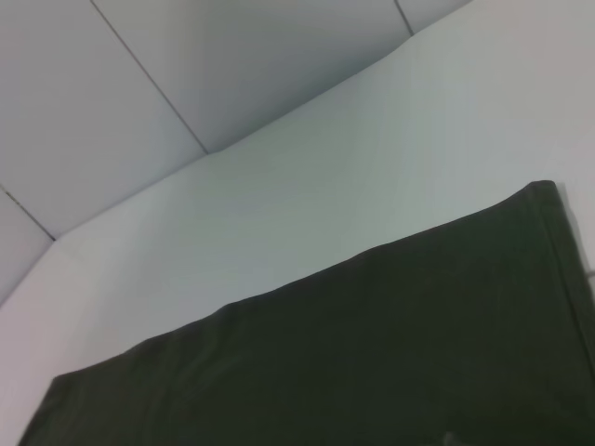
The spot at pixel (552, 201) sits 38.0 centimetres from the camera.
The spot at pixel (41, 214) sits 113.4 centimetres from the camera.
The spot at pixel (467, 373) sits 31.0 centimetres from the camera.
The spot at pixel (339, 31) sits 81.6 centimetres from the camera.
The spot at pixel (542, 27) sits 60.8 centimetres from the camera.
The spot at pixel (230, 379) sits 43.7 centimetres from the camera.
The spot at pixel (215, 221) lies at roughly 74.1 centimetres from the camera.
The Euclidean distance from the spot at pixel (215, 221) to the spot at pixel (542, 27) measures 44.6 centimetres.
